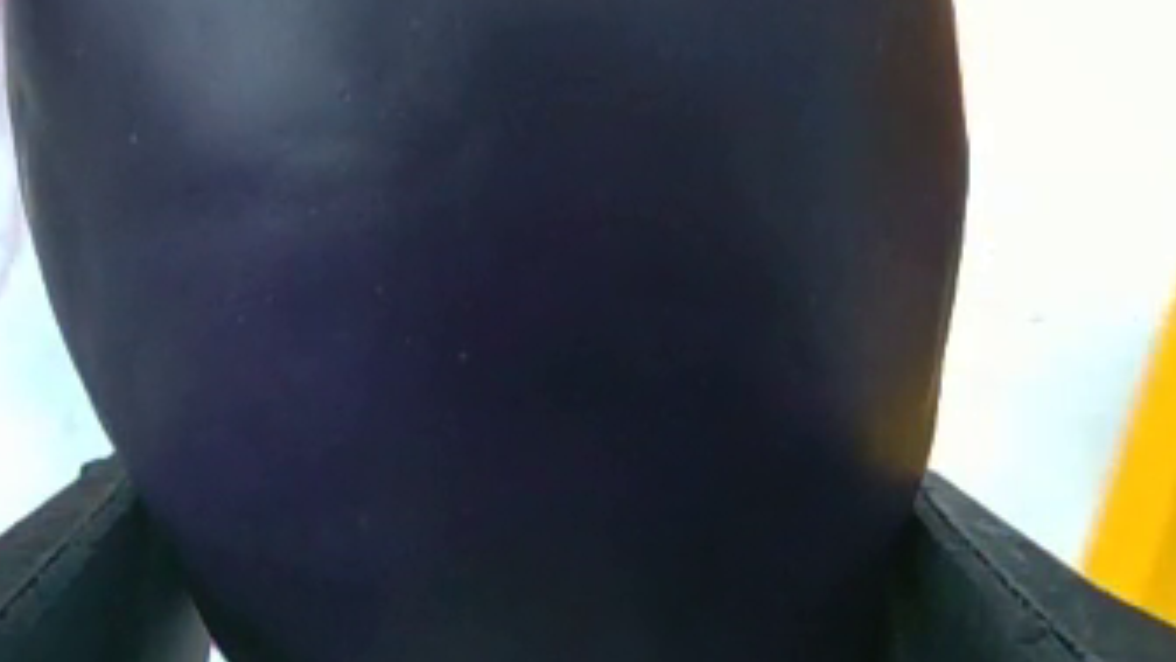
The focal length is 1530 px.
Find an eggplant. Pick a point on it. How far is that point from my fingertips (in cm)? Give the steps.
Where the fingertips would meet: pixel (532, 482), depth ≈ 14.9 cm
Eggplant: pixel (484, 96), depth ≈ 9.5 cm
Forward = object depth - fingertip depth = 9.5 - 14.9 = -5.4 cm
Right of the fingertips ≈ -0.2 cm
Down from the fingertips ≈ -3.1 cm
Total distance = sqrt(forward^2 + right^2 + down^2) = sqrt((-5.4)^2 + (-0.2)^2 + (-3.1)^2) = 6.2 cm
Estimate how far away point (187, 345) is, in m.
0.105
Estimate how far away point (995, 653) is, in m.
0.097
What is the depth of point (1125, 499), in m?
0.264
